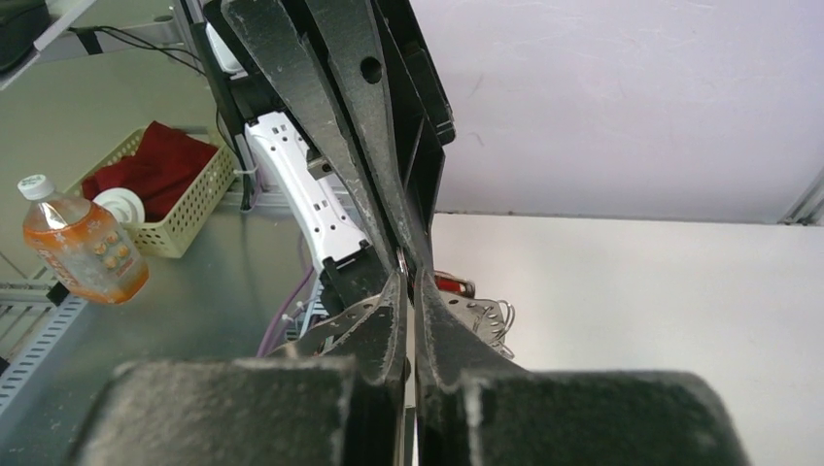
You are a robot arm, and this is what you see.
which one is more distant the bottle located at (76, 235) or the basket located at (161, 238)
(A) the bottle (B) the basket
B
Roughly how long would you say the bottle located at (76, 235) is?
(A) 34.3cm (B) 19.6cm
B
Looking at the bottle located at (76, 235), how wide is it?
(A) 19.5cm (B) 38.5cm (C) 9.8cm (D) 76.2cm
C
Estimate the true distance between the bottle located at (76, 235) and the basket located at (161, 238).
(A) 8.3cm (B) 28.5cm (C) 18.9cm (D) 12.5cm
D
